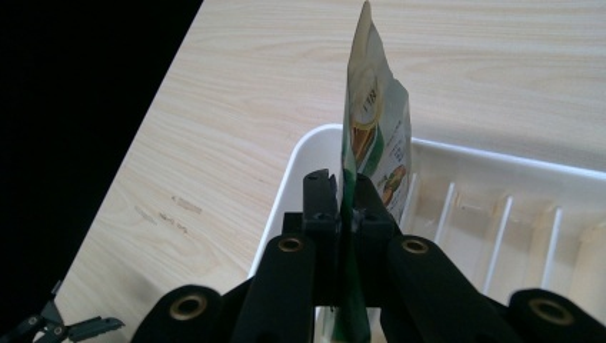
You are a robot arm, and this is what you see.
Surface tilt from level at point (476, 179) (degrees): 80
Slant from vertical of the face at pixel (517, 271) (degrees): 88
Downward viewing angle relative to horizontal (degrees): 60
